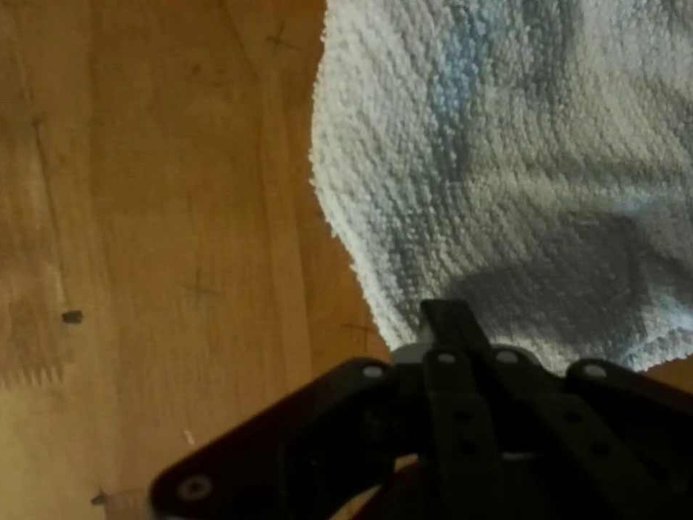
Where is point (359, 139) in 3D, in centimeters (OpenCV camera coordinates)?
(0.4, -3.6, 15.9)

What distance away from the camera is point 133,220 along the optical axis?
0.567 feet

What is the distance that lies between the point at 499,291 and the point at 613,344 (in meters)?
0.046

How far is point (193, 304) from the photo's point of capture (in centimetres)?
18.0

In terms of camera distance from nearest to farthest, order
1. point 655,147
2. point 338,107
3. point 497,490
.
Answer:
point 497,490 → point 338,107 → point 655,147

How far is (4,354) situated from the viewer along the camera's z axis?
17.4 cm

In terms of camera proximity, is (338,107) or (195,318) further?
(195,318)

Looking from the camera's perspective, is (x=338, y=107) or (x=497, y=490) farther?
(x=338, y=107)

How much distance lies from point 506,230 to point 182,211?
0.106 meters

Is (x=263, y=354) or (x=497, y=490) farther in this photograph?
(x=263, y=354)

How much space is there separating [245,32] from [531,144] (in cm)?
9.9

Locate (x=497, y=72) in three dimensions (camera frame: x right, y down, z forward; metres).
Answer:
(0.048, -0.059, 0.168)

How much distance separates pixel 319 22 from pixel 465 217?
0.079 meters

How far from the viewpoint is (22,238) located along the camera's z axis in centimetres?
16.9

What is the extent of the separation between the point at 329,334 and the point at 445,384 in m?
0.079

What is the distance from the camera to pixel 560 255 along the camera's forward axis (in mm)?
177

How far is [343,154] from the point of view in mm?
159

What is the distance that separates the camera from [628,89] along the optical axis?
0.176 m

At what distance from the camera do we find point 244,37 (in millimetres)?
169

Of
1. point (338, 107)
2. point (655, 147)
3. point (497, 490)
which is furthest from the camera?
point (655, 147)

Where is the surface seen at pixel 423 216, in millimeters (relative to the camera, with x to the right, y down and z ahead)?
(24, -14, 167)

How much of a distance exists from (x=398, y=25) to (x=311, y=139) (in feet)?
0.147

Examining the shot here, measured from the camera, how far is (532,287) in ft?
0.579
